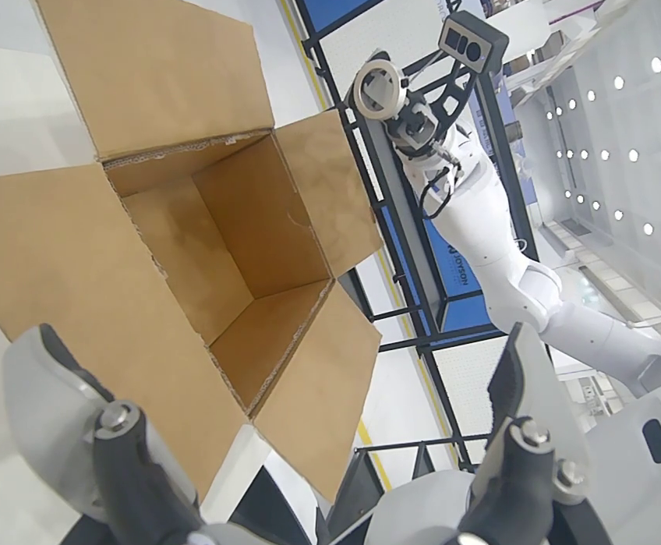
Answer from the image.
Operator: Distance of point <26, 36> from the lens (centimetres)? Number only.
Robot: 111
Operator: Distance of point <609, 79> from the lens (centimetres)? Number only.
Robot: 489
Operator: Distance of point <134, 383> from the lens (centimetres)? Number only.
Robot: 21
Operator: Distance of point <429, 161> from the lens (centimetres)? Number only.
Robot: 50
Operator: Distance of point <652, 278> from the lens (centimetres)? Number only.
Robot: 477
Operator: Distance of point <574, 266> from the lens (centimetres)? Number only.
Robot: 543
